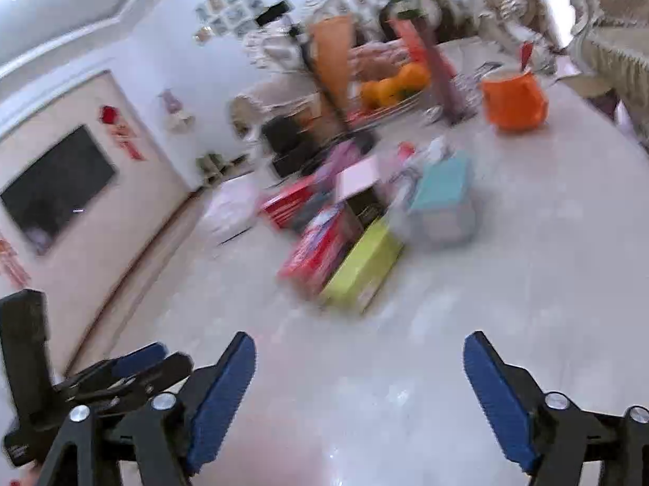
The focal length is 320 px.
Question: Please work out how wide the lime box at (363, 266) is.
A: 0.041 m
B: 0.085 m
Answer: A

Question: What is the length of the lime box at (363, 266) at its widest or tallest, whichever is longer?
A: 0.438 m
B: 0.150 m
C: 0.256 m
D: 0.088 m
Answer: D

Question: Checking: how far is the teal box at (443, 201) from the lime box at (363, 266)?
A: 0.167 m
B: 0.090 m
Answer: B

